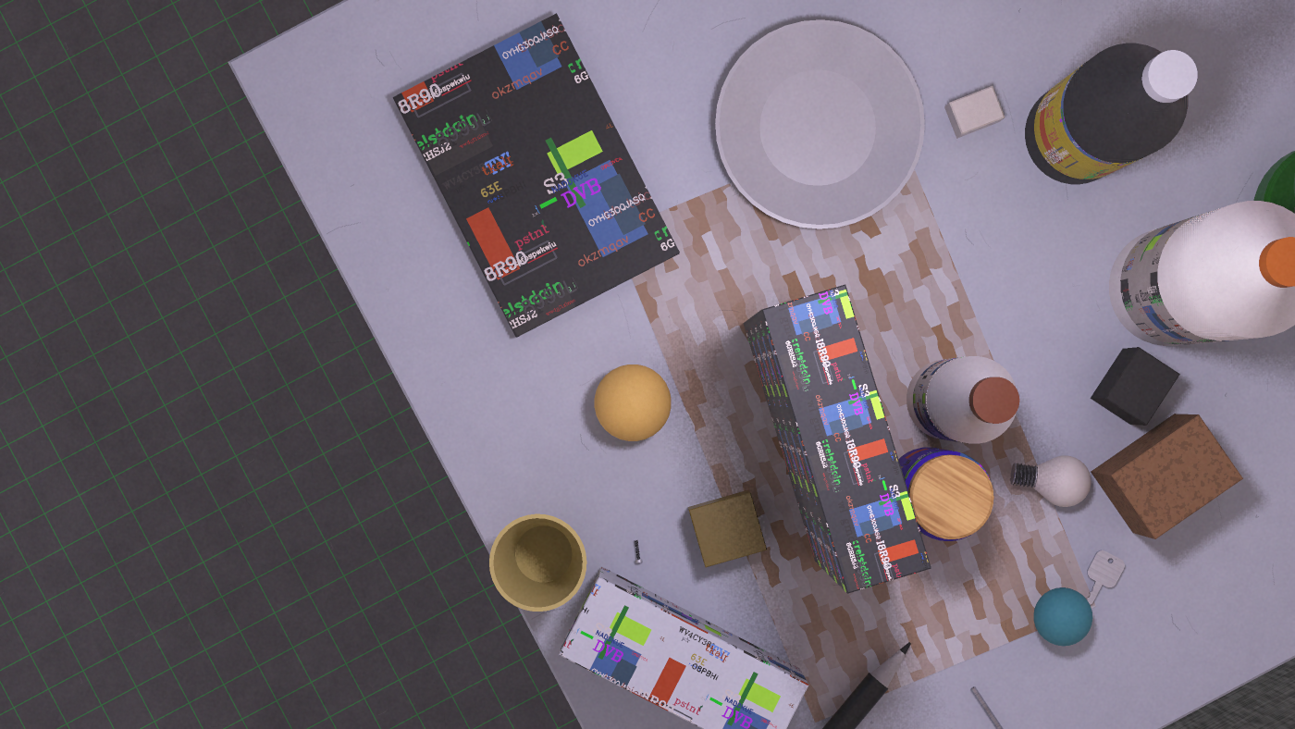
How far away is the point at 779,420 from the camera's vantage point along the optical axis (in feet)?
5.022

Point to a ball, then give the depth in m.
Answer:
(1063,616), 1.576 m

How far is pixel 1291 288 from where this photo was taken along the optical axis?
4.392 ft

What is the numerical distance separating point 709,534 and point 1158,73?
1.565 ft

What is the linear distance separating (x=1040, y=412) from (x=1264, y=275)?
322 mm

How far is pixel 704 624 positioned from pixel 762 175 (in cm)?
33.5

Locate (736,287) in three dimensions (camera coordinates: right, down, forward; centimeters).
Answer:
(6.7, -5.8, 162.1)

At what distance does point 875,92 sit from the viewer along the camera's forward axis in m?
1.616

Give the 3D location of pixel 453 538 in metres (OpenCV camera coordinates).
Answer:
(-0.225, 0.202, 2.521)

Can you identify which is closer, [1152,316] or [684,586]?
[1152,316]

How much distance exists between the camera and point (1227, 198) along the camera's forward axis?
162.3 cm

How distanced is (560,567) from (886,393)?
276 mm

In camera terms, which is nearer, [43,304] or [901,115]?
[901,115]

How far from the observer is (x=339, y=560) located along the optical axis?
2520mm

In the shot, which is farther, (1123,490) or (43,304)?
(43,304)

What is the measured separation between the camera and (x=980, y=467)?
148.7 centimetres

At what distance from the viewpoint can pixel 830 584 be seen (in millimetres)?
1618

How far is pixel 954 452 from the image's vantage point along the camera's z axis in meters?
1.505

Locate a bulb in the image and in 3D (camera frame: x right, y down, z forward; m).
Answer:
[1055, 479], at (0.298, 0.084, 1.584)
